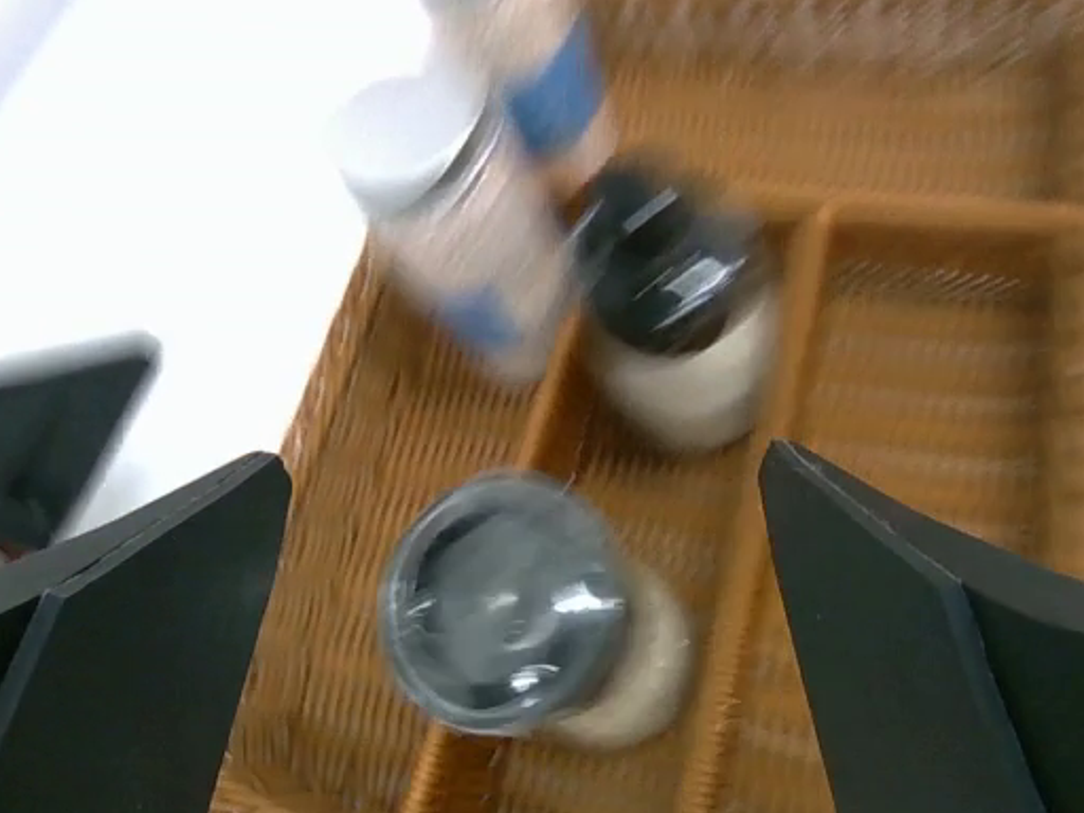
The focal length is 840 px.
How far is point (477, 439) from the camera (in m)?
0.375
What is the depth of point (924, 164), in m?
0.366
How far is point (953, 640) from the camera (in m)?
0.077
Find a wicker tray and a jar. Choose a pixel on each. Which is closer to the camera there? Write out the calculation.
Wicker tray: pixel (911, 119), depth ≈ 37.7 cm
Jar: pixel (519, 627), depth ≈ 20.6 cm
Comparison: 20.6 < 37.7
Answer: jar
